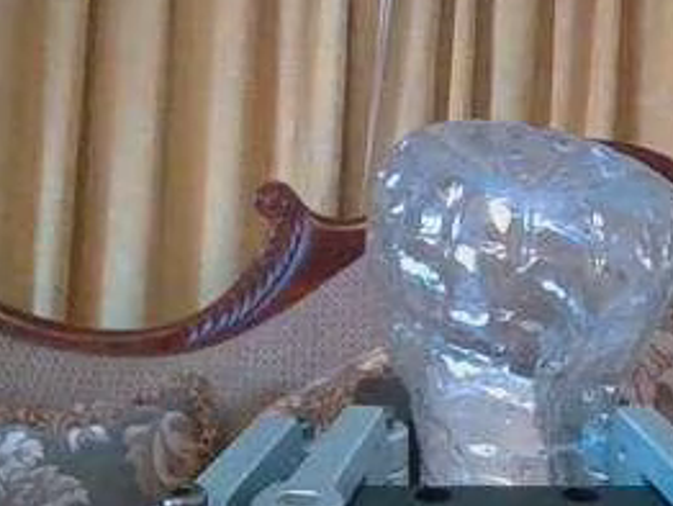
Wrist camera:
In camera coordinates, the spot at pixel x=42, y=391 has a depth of 1613mm.
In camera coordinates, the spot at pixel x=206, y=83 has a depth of 2179mm.
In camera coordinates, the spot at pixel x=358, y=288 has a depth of 1640mm.
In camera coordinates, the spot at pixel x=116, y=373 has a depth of 1640mm.
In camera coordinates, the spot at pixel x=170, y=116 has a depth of 2187mm.
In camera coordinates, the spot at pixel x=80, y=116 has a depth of 2197mm.
